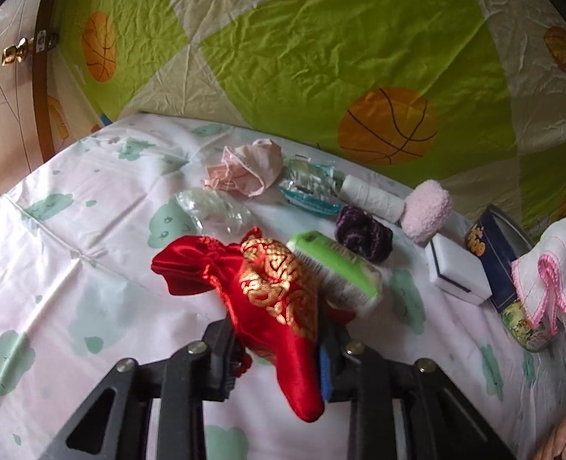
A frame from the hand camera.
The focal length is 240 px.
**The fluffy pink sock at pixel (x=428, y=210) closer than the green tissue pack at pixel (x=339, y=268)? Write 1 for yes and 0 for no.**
0

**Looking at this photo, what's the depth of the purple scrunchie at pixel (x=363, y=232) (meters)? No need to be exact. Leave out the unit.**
0.20

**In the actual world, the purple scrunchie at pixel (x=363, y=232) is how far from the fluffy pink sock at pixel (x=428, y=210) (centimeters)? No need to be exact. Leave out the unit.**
10

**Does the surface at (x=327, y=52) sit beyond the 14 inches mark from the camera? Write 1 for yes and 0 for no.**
0

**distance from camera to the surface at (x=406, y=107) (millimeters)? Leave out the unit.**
277

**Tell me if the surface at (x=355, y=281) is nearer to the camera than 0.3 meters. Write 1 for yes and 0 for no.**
1

